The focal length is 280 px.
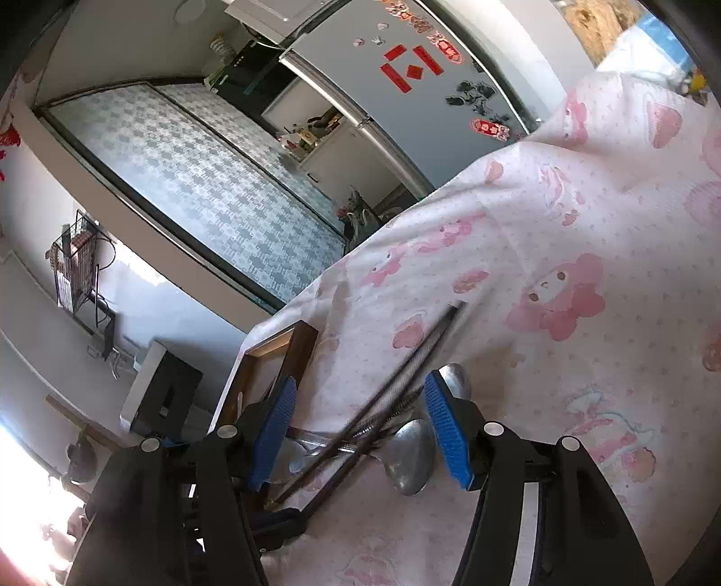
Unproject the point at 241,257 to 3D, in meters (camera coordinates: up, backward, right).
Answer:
(0.189, -1.039, -0.479)

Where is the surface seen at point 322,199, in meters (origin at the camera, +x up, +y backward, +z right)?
(0.772, -1.940, -0.276)

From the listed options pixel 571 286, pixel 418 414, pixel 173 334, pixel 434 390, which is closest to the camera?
pixel 434 390

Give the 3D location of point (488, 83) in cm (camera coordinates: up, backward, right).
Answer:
(59.4, -50.6, 34.8)

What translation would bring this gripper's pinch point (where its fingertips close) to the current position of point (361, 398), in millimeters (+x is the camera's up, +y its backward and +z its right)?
(-38, -82, 0)

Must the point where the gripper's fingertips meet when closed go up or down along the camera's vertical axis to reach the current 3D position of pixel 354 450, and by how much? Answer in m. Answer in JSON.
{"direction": "down", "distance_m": 0.068}

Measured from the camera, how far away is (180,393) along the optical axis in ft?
2.929

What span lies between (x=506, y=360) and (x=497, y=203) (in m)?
0.152

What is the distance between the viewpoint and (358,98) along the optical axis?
0.578 metres

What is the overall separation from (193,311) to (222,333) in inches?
4.95

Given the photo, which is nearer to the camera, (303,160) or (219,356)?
(219,356)

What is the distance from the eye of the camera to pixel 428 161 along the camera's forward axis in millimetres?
688

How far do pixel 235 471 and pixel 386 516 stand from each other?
0.371 ft

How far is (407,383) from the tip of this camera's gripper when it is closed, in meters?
0.067

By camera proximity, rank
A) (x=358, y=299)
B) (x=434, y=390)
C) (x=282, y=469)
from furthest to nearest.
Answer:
(x=358, y=299) → (x=282, y=469) → (x=434, y=390)

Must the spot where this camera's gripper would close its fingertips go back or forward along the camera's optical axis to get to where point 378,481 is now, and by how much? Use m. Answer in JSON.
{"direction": "forward", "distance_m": 0.020}

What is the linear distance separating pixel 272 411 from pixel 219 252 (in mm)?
1032

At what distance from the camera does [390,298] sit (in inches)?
10.41

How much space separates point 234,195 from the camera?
120.2 centimetres

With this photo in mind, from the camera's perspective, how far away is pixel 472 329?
0.171 meters

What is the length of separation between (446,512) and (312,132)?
89.13 inches

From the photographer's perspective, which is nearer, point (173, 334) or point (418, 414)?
point (418, 414)

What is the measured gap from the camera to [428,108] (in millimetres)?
583

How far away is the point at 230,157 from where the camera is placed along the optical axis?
1344 millimetres

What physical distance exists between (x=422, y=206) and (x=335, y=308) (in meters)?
0.162

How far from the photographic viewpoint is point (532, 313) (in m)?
0.140

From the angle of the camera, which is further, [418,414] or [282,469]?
[282,469]
